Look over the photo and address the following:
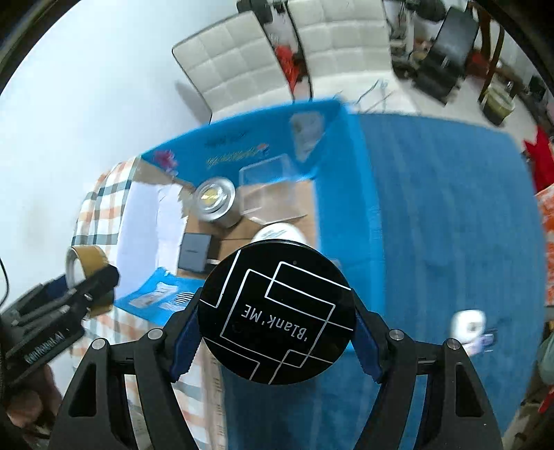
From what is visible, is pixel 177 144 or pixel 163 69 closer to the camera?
pixel 177 144

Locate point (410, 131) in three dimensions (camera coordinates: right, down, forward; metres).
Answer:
(0.234, -0.180, 0.280)

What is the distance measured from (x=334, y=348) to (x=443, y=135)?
394mm

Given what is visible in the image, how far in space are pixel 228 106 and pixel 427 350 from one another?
112.8 cm

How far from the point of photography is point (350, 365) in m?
0.236

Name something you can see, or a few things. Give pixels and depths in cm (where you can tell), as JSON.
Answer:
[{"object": "blue striped cloth", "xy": [450, 208], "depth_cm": 23.7}, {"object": "clear plastic case", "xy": [267, 187]}, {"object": "box", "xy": [346, 180], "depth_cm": 20.9}]

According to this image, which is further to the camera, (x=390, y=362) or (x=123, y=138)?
(x=123, y=138)

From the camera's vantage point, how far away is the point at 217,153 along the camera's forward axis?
0.982 feet

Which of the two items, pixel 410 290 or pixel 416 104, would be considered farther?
pixel 416 104

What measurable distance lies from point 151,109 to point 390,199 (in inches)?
39.36

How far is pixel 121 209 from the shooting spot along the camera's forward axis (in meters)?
0.461

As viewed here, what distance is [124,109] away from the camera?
581 millimetres

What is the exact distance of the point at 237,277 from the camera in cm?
9.2

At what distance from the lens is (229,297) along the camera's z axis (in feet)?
0.303

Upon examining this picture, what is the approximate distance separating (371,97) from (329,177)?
0.705m

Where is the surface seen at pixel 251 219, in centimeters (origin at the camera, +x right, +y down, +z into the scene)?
(-3.5, -2.3, 31.6)

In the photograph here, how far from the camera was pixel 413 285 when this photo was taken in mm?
236

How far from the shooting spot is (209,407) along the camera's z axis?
27.6 cm
